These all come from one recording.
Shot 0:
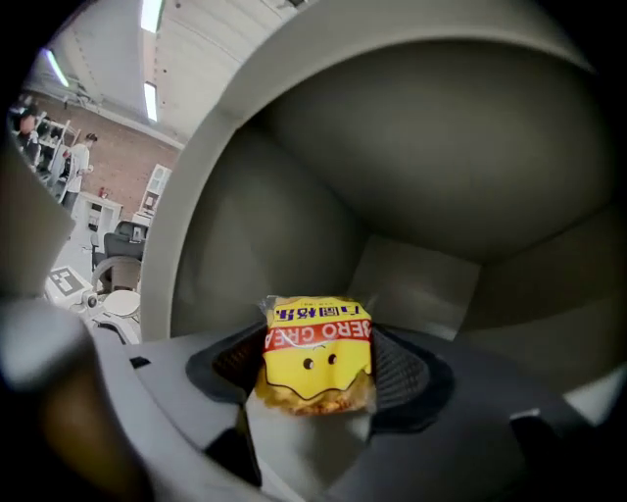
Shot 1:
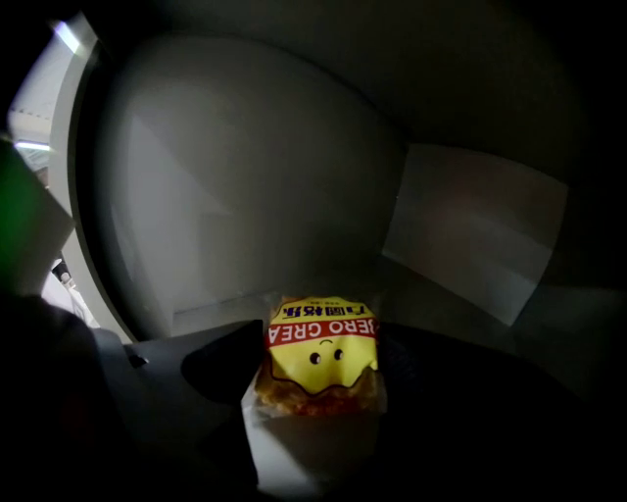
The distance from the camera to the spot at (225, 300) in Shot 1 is 13.2 centimetres.
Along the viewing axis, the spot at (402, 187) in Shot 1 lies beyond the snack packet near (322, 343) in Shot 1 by 18.0 centimetres.
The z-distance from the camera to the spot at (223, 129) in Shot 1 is 7.4 centimetres.
